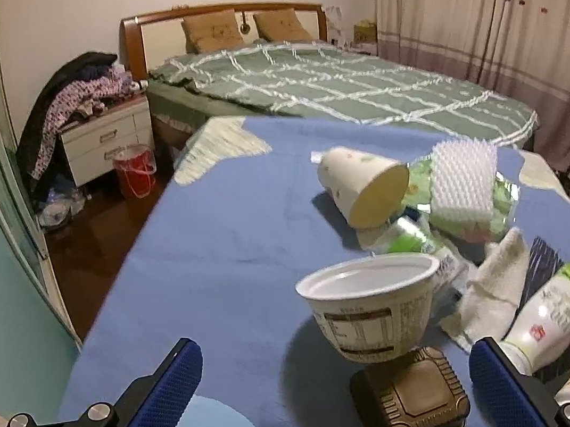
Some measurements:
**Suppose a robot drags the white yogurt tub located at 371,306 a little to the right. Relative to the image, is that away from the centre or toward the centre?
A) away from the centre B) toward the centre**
A

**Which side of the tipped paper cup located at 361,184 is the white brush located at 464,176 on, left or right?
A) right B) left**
A

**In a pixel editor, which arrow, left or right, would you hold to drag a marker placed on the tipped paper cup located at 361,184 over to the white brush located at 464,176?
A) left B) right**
B

